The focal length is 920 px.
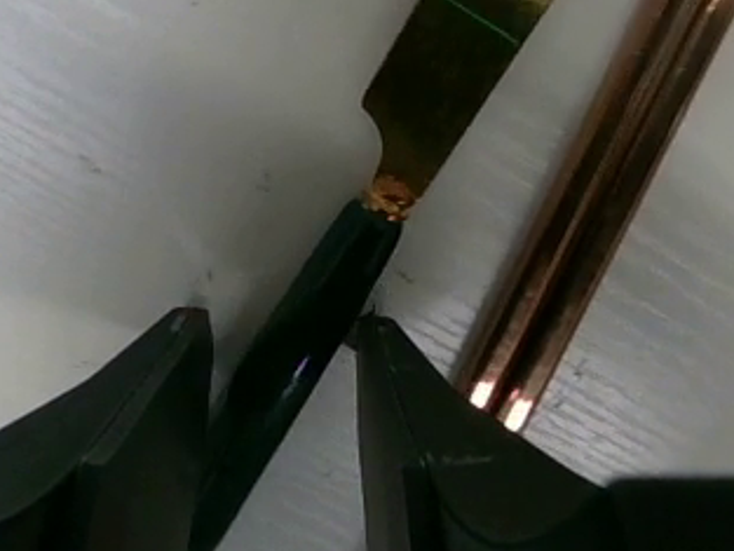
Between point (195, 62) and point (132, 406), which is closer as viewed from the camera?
point (132, 406)

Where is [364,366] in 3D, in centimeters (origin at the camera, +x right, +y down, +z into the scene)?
(0.0, 1.2, 12.8)

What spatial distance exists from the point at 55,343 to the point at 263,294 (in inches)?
1.40

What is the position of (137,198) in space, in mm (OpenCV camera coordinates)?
(-35, -12, 138)

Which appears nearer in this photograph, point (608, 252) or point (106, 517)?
point (106, 517)

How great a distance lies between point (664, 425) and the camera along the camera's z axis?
0.164m

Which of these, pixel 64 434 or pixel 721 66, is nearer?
pixel 64 434

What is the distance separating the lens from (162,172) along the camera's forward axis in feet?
0.449

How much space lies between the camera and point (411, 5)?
5.02 inches

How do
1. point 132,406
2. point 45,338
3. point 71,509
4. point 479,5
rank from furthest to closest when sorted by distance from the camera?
point 45,338 > point 479,5 > point 132,406 > point 71,509

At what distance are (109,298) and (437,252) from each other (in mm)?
53

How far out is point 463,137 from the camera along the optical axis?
0.137 meters

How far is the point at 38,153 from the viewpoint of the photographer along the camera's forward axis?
0.134 meters

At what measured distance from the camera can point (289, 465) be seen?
0.164m

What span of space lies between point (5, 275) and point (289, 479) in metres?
0.061

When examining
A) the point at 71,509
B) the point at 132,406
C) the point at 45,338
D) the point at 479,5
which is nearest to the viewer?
the point at 71,509

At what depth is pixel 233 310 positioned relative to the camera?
0.488 feet

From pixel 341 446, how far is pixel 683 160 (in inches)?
2.90

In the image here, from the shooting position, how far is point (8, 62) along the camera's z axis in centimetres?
12.7

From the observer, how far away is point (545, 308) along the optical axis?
5.90 inches

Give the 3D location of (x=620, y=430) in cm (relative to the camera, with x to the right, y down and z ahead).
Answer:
(4.4, 2.7, 16.4)

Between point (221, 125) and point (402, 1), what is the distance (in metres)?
0.032
